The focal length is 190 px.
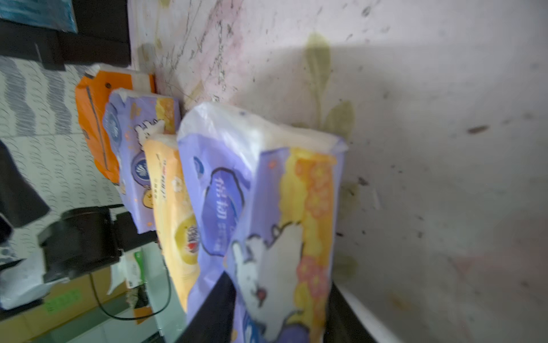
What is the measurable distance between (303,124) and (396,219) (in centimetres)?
5.8

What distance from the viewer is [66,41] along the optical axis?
0.283 meters

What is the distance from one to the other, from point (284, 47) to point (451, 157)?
0.283 feet

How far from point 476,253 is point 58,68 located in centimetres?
49.2

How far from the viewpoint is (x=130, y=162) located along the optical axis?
18.6 cm

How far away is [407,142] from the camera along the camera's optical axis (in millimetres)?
69

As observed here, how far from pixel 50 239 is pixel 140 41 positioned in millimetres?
289

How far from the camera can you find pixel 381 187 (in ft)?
0.257

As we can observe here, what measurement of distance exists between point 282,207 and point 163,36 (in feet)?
0.835

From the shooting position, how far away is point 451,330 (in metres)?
0.069

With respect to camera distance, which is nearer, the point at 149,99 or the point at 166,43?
the point at 149,99

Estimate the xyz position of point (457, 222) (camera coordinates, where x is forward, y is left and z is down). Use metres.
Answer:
(0.063, -0.061, 0.017)

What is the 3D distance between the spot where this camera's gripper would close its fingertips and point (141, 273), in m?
0.780

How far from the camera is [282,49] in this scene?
0.336ft

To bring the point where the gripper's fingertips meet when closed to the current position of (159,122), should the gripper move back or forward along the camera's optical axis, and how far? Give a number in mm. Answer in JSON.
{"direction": "forward", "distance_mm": 96}

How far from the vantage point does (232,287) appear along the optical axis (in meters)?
0.077

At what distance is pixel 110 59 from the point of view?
1.085ft

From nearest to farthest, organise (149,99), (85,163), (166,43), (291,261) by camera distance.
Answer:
(291,261), (149,99), (166,43), (85,163)

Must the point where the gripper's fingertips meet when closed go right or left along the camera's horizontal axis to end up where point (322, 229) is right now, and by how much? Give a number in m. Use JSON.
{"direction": "right", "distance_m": 0.016}

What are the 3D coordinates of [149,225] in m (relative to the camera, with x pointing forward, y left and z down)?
(0.213, 0.136, 0.060)

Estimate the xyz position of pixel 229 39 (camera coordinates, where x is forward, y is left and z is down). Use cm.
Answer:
(13.4, 3.0, -8.4)

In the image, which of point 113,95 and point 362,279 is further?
point 113,95

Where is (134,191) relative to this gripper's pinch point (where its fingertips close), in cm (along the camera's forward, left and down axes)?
(10.1, 14.0, -2.8)

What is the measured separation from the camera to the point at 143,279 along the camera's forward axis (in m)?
0.682

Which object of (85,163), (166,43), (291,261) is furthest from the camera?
(85,163)

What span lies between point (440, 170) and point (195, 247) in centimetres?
14.4

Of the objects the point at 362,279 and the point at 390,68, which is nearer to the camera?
the point at 390,68
